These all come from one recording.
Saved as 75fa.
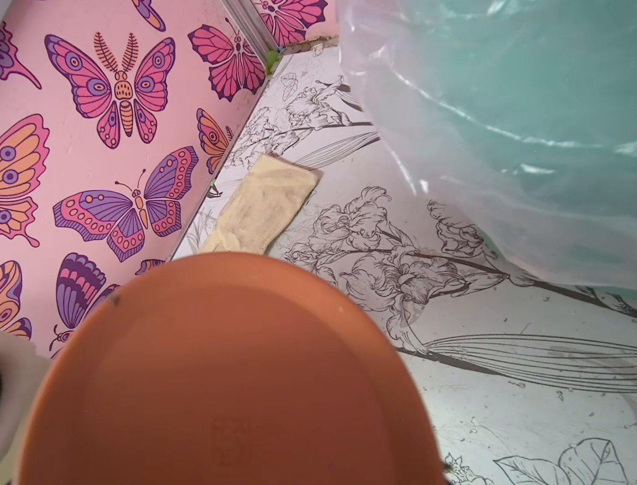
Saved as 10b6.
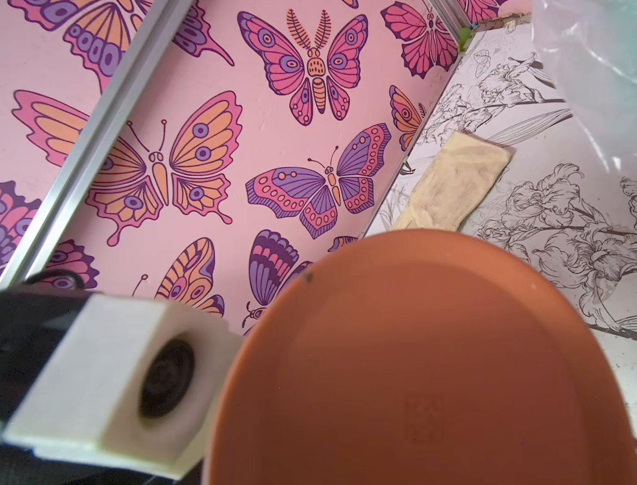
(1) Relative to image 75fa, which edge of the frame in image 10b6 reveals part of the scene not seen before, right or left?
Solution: left
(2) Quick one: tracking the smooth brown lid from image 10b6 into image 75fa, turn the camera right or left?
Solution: left
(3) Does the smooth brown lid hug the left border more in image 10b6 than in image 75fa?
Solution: no
